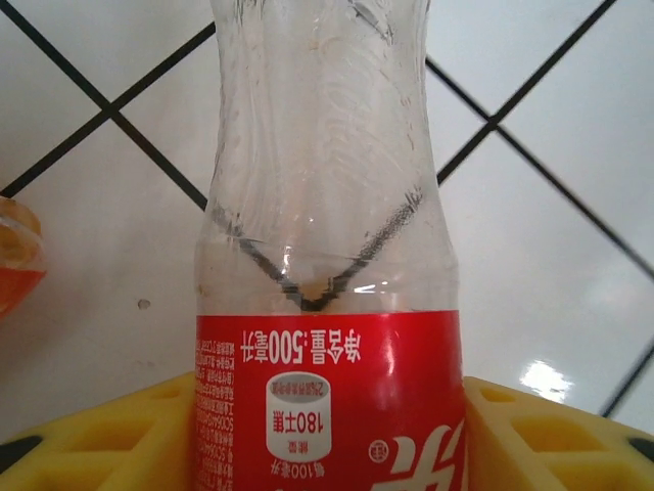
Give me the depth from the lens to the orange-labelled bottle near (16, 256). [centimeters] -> Maybe 10.4 cm.
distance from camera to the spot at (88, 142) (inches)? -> Roughly 5.4 in.
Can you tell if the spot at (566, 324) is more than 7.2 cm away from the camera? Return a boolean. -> True
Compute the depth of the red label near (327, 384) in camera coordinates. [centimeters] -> Its depth is about 6.3 cm.
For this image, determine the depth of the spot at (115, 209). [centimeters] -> Approximately 13.6 cm.
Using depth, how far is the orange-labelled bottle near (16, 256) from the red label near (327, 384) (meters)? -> It's about 0.093 m.
